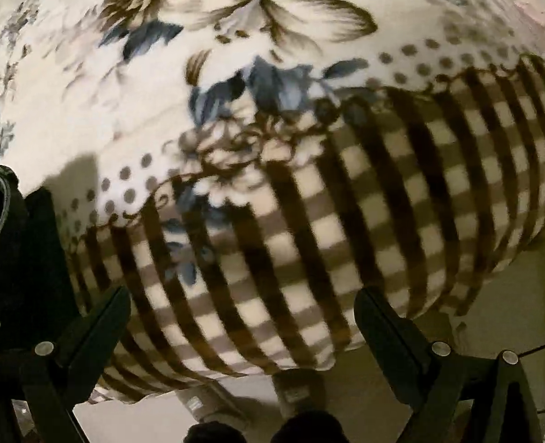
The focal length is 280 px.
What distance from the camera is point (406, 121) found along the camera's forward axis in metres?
0.175

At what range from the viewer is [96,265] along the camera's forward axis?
0.722 feet

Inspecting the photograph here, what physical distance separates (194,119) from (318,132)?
9.9 centimetres

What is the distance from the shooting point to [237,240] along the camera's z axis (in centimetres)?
20.1

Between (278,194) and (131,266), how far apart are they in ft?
0.447

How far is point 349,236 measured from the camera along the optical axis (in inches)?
7.34

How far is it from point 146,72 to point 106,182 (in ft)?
0.359

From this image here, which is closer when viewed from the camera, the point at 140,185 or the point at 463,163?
the point at 463,163

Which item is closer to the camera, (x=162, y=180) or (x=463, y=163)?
(x=463, y=163)

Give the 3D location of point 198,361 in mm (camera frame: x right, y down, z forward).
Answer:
(-61, 123, 219)

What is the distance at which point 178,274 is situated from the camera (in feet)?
0.683

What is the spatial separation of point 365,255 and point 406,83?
12.9 cm

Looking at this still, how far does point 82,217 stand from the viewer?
226 mm

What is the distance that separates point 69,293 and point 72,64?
0.872 ft

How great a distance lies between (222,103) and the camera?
0.206 m

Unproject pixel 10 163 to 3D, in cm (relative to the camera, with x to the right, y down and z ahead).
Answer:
(-35.6, -7.5, 25.7)

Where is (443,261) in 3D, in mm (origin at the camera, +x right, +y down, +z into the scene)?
(130, 31, 183)

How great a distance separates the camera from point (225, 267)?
0.203 m

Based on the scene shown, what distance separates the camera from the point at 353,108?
18.5 centimetres

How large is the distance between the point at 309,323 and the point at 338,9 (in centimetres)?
25.0
